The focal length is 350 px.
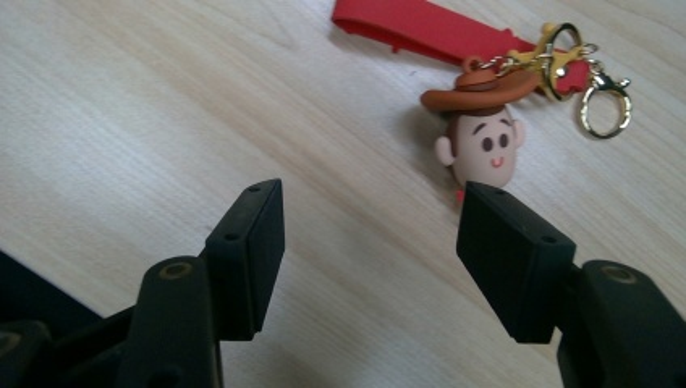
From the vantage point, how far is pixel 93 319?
0.14 m

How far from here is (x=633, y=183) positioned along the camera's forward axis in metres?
0.15

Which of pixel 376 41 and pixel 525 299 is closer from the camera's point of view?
pixel 525 299

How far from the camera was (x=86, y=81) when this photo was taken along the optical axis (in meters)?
0.14

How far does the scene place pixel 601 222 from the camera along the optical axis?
15.4 centimetres

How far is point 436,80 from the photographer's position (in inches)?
5.83

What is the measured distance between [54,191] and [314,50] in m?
0.12

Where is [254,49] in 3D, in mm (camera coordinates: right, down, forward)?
(-36, -59, 143)

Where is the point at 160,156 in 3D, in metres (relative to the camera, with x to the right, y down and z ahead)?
(-0.073, -0.015, 0.140)

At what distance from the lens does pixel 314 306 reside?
145mm

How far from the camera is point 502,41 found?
141 millimetres

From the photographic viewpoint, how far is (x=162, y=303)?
59mm

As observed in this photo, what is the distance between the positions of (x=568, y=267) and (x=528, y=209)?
1.7cm

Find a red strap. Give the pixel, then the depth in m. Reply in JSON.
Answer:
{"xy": [421, 28], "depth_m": 0.136}

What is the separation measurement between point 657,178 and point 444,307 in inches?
4.41

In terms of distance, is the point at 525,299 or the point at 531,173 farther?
the point at 531,173

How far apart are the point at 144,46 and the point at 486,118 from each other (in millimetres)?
135

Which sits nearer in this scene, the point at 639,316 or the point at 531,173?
the point at 639,316
